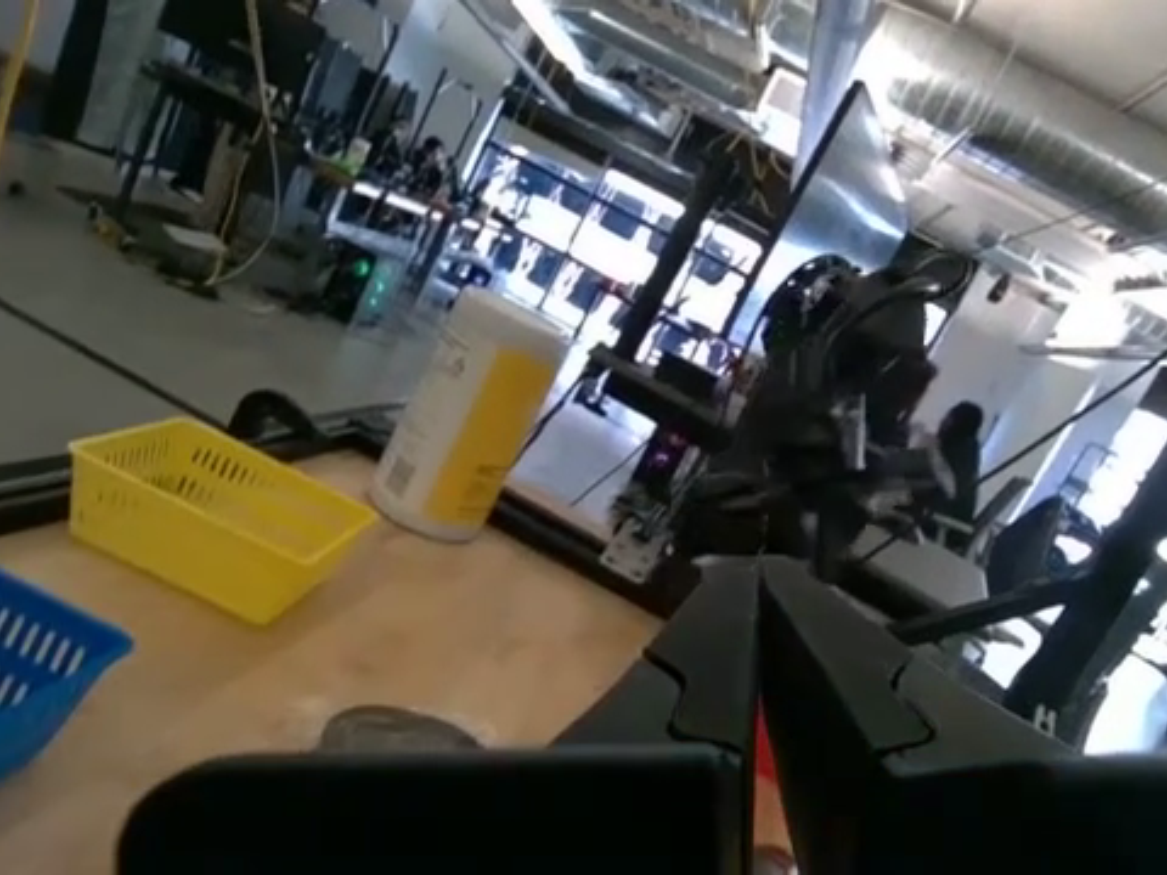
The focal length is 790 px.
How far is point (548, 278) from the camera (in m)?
5.017
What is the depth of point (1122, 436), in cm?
439.9
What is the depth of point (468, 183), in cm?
500.7
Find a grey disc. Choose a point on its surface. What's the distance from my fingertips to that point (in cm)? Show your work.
Where the fingertips would meet: pixel (750, 583), depth ≈ 11.0 cm
Grey disc: pixel (375, 727), depth ≈ 43.0 cm
Ahead = object depth - fingertip depth = 43.0 - 11.0 = 32.0 cm
Right of the fingertips ≈ -17.6 cm
Down from the fingertips ≈ 13.6 cm
Straight-line distance = √(ahead² + right² + down²) = √(32.0² + (-17.6)² + 13.6²) = 39.0 cm
